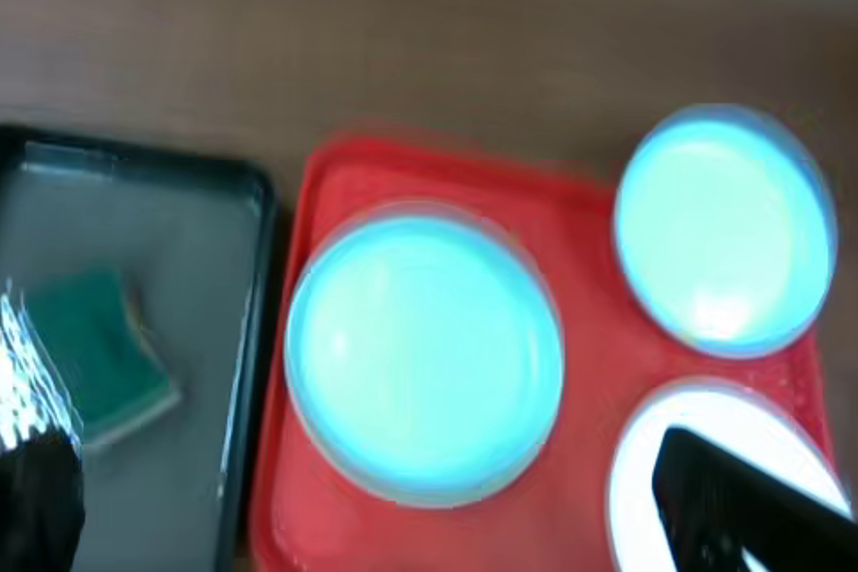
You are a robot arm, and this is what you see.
What depth does the camera see the sponge at in inches? Number only.
Answer: 13.1
Along the viewing direction, how far away is the red tray in inches? Number only.
Answer: 13.4
What would the sponge measure tip to tip in inches? Number only.
Answer: 3.8
